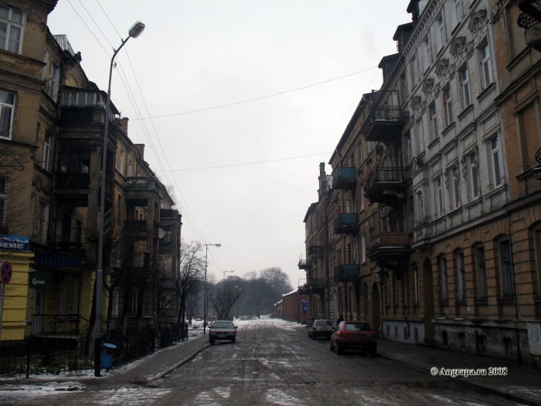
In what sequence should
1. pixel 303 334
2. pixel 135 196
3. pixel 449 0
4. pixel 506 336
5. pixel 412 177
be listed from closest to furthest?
pixel 506 336
pixel 449 0
pixel 412 177
pixel 135 196
pixel 303 334

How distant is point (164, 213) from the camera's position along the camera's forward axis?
4991cm

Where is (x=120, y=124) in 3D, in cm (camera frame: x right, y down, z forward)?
(-1056, -548, 3609)

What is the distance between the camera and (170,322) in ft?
165

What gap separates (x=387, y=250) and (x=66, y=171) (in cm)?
1822

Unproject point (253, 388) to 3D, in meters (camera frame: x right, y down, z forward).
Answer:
(-0.41, 4.63, 12.82)

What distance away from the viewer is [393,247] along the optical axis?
28.2 metres

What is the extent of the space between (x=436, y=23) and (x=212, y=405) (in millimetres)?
21285

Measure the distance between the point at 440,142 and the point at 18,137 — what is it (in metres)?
18.7

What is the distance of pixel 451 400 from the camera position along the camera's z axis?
10859 millimetres

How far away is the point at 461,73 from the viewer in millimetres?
22062

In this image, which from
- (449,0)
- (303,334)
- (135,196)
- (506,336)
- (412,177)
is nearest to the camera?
(506,336)

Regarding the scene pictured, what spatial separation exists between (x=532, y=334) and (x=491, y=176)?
19.8 feet

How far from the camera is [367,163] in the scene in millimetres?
37656

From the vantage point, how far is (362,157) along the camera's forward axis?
39.4m

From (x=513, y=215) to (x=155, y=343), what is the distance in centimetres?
2115

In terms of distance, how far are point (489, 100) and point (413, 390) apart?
11.8m

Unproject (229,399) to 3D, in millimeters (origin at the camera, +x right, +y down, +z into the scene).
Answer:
(-880, 4259, 11148)

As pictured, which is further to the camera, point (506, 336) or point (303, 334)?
point (303, 334)

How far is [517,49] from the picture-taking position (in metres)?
17.1

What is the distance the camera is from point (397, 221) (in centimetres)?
3073

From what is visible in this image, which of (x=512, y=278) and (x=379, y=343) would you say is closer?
(x=512, y=278)
